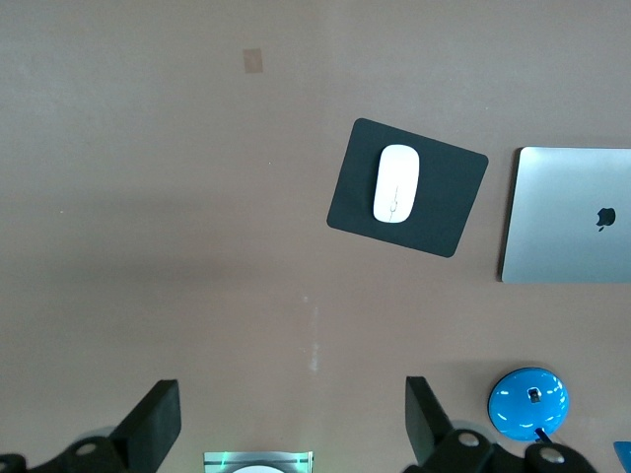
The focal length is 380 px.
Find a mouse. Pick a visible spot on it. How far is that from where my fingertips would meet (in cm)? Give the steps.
Where the fingertips would meet: pixel (294, 385), depth: about 16.4 cm
Mouse: pixel (397, 176), depth: about 53.8 cm
Forward = object depth - fingertip depth = 53.8 - 16.4 = 37.4 cm
Right of the fingertips: about 12.2 cm
Down from the fingertips: about -15.2 cm
Distance = sqrt(forward^2 + right^2 + down^2) = sqrt(37.4^2 + 12.2^2 + (-15.2)^2) = 42.2 cm
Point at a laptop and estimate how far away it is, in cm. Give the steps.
Location: (568, 236)
Edge pixels: (565, 148), (565, 282)
Apparent span = 282 - 148 = 134 px
True span: about 21.3 cm
Depth = focal length * true span / apparent span = 380 * 21.3 / 134 = 60.4 cm
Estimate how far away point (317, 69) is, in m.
0.52
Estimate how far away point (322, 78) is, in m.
0.52
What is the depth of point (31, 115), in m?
0.51
